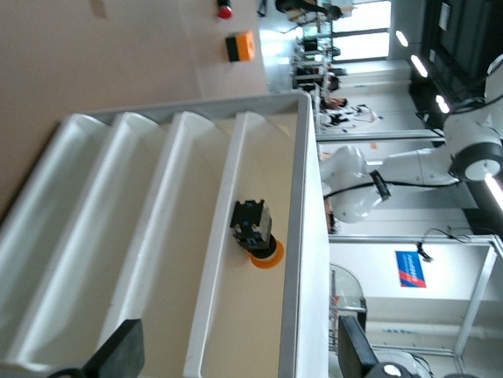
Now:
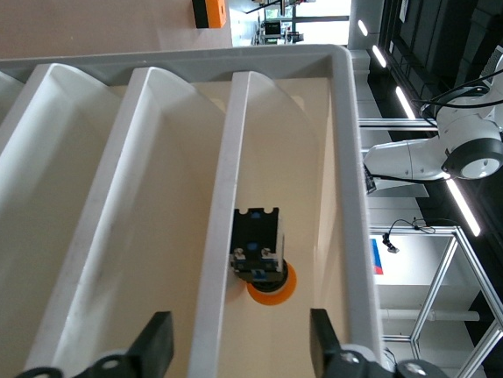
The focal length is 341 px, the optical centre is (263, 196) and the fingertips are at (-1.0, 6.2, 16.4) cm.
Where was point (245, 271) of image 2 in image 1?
[243, 240]
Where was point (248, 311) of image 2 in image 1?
[249, 272]
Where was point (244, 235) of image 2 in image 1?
[241, 216]
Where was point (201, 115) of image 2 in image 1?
[219, 141]
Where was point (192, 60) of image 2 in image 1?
[211, 106]
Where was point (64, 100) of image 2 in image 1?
[133, 135]
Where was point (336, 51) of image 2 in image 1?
[301, 97]
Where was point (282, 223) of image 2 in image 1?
[269, 210]
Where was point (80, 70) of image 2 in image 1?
[142, 116]
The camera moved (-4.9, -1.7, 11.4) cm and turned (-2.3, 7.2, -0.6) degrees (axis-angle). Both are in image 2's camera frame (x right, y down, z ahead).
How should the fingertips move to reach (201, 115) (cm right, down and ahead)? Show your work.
Match in image 1: (219, 141)
Lens distortion: small
Without the rotation = (219, 141) rotated by (2.3, -7.2, 0.6) degrees = (175, 125)
Shift in x = 175 − 201 = -26 px
Pixels from centre = 175 − 263 = -88 px
Depth = (focal length × move right − pixels from centre × move ahead) / shift = (341 × (-4.9) − (-88) × 11.4) / (-26) = (-1670.9 − (-1003.2)) / (-26) = -667.7 / (-26) = 25.7 cm
Right of the camera = (x − centre x) × depth / focal length = (201 − 263) × 25.7 / 341 = -4.7 cm
Down from the camera = (y − centre y) × depth / focal length = (115 − 196) × 25.7 / 341 = -6.1 cm
From the fingertips = (right, down, depth) − fingertips = (-4.7, -6.1, 25.7) − (-1.0, 6.2, 16.4) = (-3.7, -12.3, 9.3) cm
Between the fingers? no
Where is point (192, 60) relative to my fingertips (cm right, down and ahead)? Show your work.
Match in image 1: (211, 106)
Lens distortion: small
Without the rotation = (211, 106) rotated by (2.3, -7.2, 0.6) degrees = (166, 88)
Shift in y = 88 − 60 = 28 px
Pixels from centre = 88 − 196 = -108 px
Depth = (focal length × move down − pixels from centre × move ahead) / shift = (341 × (-1.7) − (-108) × 11.4) / 28 = (-579.7 − (-1231.2)) / 28 = 651.5 / 28 = 23.3 cm
Right of the camera ≈ -4.9 cm
Down from the camera ≈ -9.4 cm
From the fingertips = (right, down, depth) − fingertips = (-4.9, -9.4, 23.3) − (-1.0, 6.2, 16.4) = (-3.9, -15.6, 6.9) cm
Between the fingers? no
